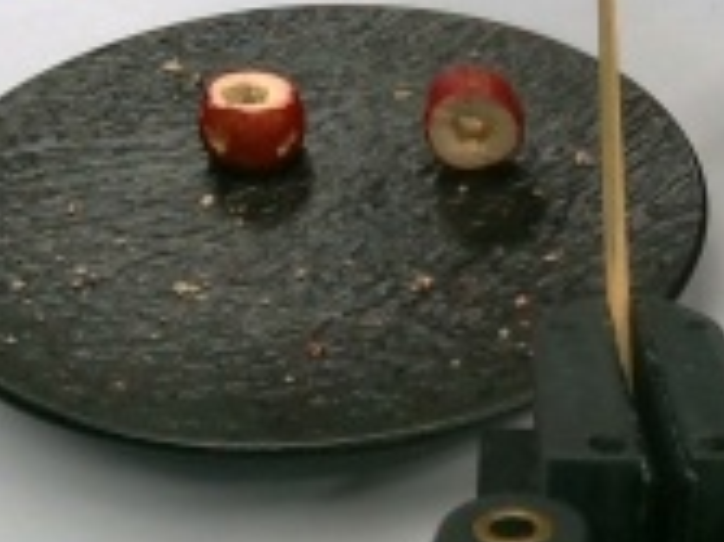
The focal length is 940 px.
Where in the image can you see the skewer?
[604, 67]

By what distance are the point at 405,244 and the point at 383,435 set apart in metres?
0.08

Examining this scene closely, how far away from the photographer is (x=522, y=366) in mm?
204

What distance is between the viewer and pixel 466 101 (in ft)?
0.88

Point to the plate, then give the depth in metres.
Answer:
(140, 314), 0.237 metres

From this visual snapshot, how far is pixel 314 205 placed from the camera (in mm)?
274

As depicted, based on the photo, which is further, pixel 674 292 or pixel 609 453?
pixel 674 292

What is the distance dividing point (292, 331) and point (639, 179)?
0.349 feet

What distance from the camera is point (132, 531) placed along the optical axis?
0.20 meters

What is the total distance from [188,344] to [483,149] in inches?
4.12

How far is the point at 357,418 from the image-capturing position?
7.71 inches

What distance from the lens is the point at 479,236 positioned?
0.26 m

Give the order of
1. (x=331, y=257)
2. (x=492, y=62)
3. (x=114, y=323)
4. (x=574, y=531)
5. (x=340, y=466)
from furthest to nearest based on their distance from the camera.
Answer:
(x=492, y=62) > (x=331, y=257) > (x=114, y=323) > (x=340, y=466) > (x=574, y=531)

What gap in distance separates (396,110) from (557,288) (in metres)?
0.10

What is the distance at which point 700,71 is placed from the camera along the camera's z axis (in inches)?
13.75

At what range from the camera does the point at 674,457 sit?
0.08 meters

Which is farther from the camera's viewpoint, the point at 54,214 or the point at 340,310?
the point at 54,214

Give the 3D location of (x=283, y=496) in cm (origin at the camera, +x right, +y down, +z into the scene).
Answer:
(-1.6, 4.9, 20.6)

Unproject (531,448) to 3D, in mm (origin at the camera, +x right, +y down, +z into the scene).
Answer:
(16, 17, 87)
